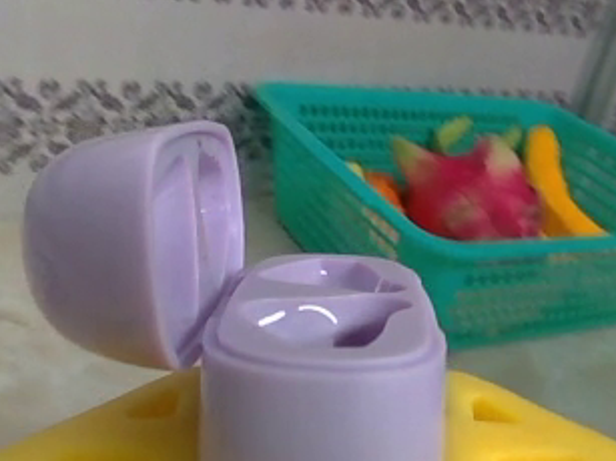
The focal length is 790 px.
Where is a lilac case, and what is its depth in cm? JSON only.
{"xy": [121, 239], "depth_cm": 6.6}
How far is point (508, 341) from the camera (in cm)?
55.7
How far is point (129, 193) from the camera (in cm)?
6.6
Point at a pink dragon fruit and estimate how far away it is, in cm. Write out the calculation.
Pixel: (474, 195)
Edge pixels: (409, 190), (533, 187)
Size in the image = √((533 - 409)² + (190 - 187)²) = 124 px
Physical size ≈ 9.2 cm
Distance = focal length · physical size / size in the image = 790 · 9.2 / 124 = 58.6 cm
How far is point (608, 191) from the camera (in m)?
0.721
